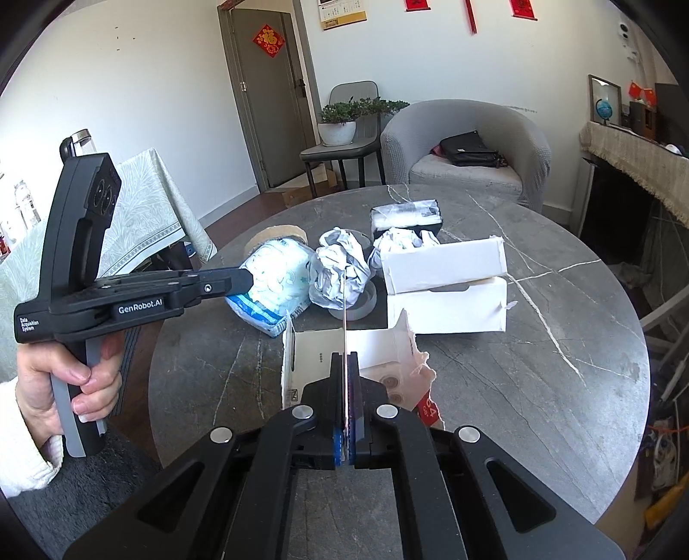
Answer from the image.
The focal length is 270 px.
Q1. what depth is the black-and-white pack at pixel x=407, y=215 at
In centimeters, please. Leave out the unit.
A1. 18.2

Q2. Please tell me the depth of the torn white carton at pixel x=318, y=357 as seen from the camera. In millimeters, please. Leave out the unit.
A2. 131

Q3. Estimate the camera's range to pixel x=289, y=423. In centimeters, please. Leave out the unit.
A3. 7.2

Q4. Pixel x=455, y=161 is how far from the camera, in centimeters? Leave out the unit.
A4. 99.4

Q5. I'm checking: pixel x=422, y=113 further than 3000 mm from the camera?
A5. nope

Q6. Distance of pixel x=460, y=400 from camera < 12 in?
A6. yep

